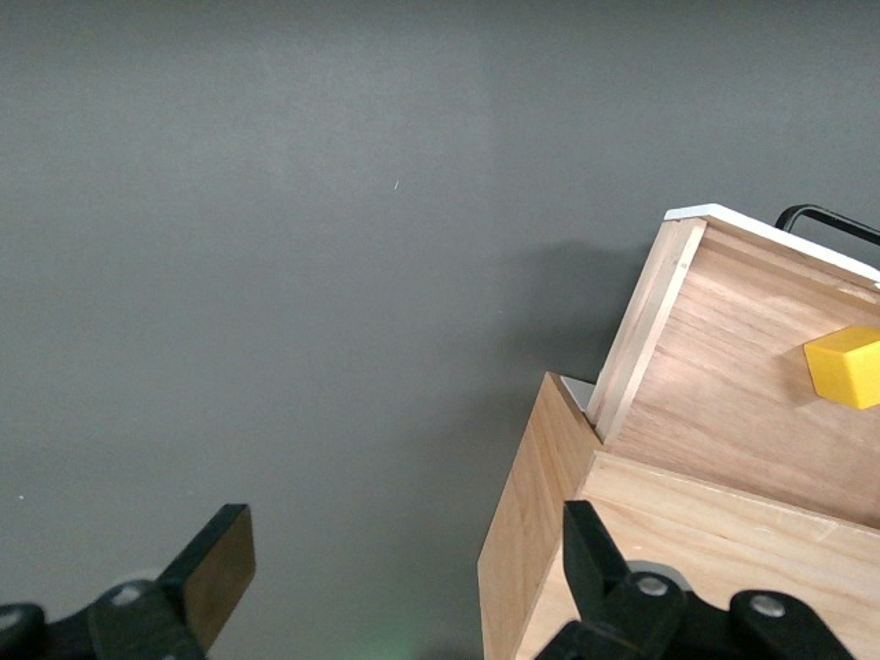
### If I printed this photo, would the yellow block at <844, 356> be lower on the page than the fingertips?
No.

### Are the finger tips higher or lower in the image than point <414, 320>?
The finger tips are lower in the image.

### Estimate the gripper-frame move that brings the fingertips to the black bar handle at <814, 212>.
To get to the black bar handle at <814, 212>: 0.300 metres to the right, 0.136 metres up and 0.263 metres forward.

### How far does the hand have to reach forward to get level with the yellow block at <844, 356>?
Roughly 0.259 metres ahead of the tips.

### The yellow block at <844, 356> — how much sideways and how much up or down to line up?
Adjust 0.328 metres to the right and 0.023 metres up.

